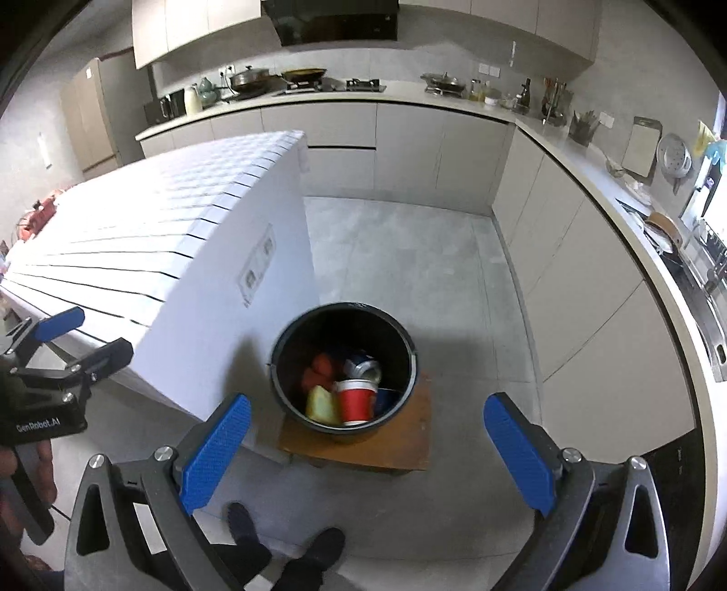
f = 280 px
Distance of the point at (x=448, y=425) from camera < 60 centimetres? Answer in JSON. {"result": false}
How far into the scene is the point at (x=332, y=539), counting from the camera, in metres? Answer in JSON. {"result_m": 0.721}
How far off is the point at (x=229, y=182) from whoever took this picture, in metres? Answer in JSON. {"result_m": 0.432}
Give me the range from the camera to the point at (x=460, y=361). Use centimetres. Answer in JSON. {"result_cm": 117.5}
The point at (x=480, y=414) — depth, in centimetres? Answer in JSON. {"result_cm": 102.9}
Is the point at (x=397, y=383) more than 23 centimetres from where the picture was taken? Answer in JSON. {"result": true}
